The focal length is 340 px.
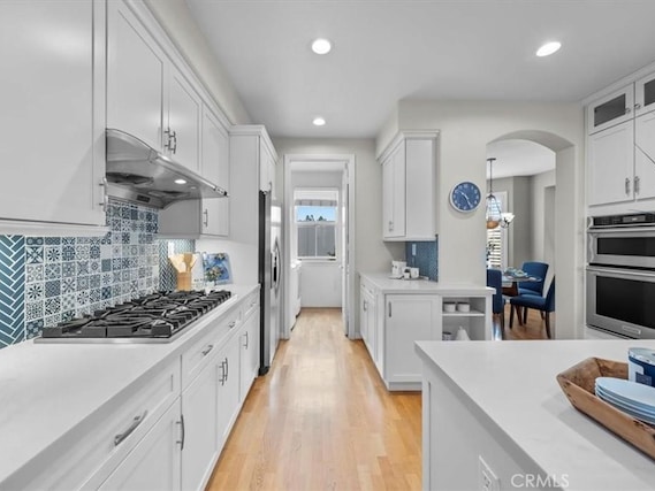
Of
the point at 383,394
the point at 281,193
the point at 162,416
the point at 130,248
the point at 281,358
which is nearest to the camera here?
the point at 162,416

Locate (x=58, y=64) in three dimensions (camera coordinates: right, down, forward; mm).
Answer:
(-844, -567, 1048)

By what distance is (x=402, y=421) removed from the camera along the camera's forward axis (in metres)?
2.50

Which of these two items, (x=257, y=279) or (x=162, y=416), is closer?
(x=162, y=416)

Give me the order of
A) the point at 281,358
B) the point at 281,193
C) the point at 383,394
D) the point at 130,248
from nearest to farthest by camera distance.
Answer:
the point at 130,248
the point at 383,394
the point at 281,358
the point at 281,193

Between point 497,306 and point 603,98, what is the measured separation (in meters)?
2.57

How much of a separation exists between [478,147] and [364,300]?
208 cm

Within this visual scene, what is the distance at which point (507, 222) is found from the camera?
22.0ft

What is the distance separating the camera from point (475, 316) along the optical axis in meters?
3.12

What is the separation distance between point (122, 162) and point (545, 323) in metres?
5.86

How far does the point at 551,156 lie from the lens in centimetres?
574

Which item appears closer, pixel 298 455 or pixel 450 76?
pixel 298 455

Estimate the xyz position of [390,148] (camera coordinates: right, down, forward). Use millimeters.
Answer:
(719, -1101, 3890)

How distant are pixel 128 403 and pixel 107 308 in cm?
96

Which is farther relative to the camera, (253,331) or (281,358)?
(281,358)

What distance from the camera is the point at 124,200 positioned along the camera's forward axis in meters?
1.89

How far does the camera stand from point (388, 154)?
4.05m

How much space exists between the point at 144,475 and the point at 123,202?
1.45 m

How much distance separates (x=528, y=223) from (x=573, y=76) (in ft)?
16.5

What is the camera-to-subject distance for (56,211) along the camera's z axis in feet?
3.44

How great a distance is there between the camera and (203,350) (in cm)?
160

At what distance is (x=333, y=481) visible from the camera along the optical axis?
1853 millimetres

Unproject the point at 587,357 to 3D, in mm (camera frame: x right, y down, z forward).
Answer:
(897, 385, 1194)
